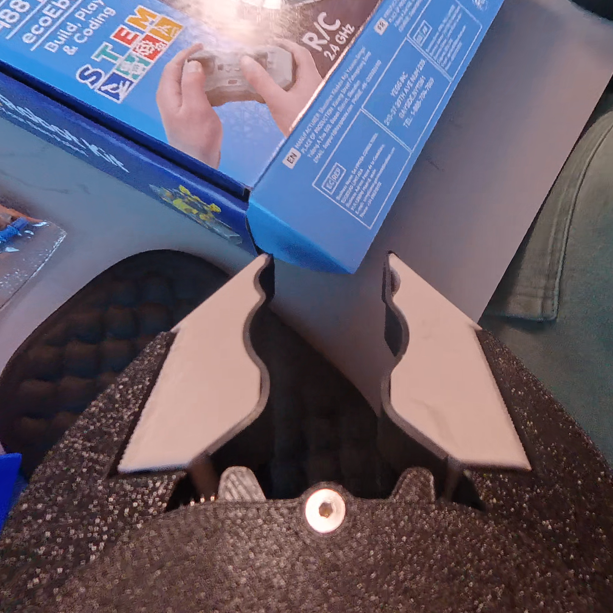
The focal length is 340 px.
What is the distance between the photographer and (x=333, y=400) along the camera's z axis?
0.172 m

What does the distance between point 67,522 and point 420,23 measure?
21.8 centimetres

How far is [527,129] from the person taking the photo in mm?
225

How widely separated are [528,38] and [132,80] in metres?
0.286

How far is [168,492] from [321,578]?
0.030 meters

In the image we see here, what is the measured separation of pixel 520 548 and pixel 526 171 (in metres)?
0.246

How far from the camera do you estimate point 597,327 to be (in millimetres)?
169

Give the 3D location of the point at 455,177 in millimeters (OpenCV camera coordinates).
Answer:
(101, -86, 217)

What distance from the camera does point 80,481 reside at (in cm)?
6.4

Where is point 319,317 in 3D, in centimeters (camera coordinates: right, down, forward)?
(0.9, 0.6, 19.7)

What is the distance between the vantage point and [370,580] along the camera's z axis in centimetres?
4.6

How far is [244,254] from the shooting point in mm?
204

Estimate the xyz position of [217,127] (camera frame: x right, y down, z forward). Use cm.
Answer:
(-3.5, -7.2, 13.9)

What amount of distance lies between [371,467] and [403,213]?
5.80 inches

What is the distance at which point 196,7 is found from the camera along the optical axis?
0.503ft

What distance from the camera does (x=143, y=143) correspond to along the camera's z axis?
0.487 ft

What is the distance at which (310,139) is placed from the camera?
0.453 feet
